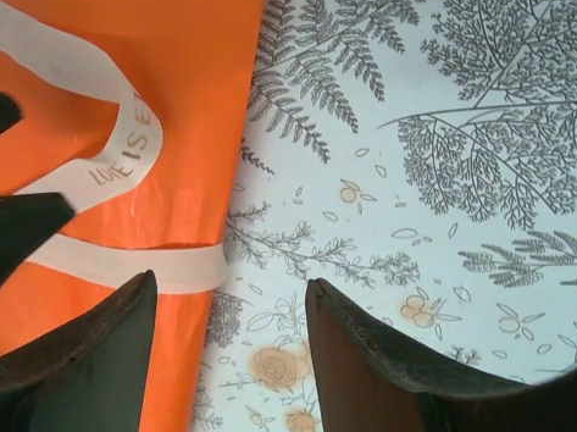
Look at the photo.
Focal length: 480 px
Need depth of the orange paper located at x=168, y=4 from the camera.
Roughly 7.8 in
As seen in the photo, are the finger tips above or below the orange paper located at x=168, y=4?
Below
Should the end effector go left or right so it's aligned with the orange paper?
Left
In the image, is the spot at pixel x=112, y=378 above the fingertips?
No
